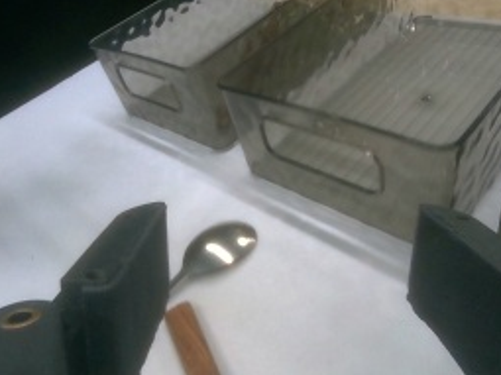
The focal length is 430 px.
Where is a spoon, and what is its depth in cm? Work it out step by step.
Position in the image: (224, 244)
Edge pixels: (183, 263), (255, 232)
Size in the image = √((255 - 183)² + (263 - 232)²) = 78 px
Real size ≈ 5.0 cm
Depth = focal length · real size / size in the image = 430 · 5.0 / 78 = 27.6 cm
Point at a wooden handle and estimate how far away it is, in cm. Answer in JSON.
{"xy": [179, 317], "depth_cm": 23.5}
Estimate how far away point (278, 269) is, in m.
0.253
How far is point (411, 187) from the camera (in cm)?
20.9
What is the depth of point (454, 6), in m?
0.394
